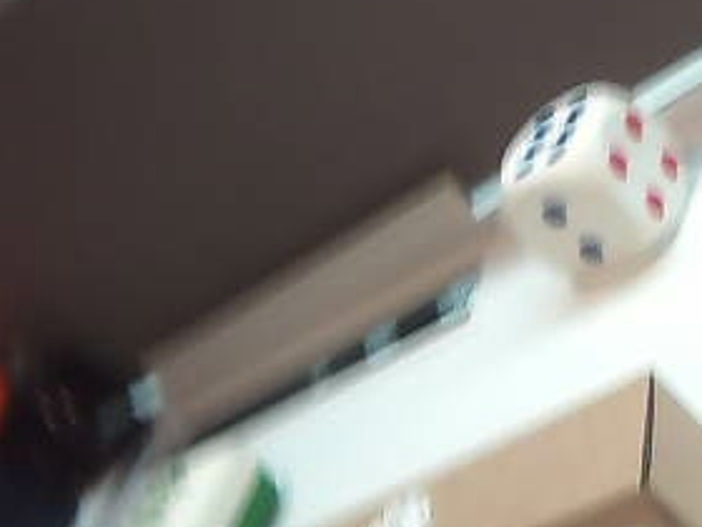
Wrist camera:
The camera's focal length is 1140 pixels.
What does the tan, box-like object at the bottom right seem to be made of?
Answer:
Cardboard or wood
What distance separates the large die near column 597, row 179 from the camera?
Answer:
0.607 m
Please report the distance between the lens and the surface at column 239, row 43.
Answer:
0.828 m
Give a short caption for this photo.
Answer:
Blurry, tilted tabletop close-up
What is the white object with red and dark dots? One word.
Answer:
Die
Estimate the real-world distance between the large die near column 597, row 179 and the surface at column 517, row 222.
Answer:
0.065 m
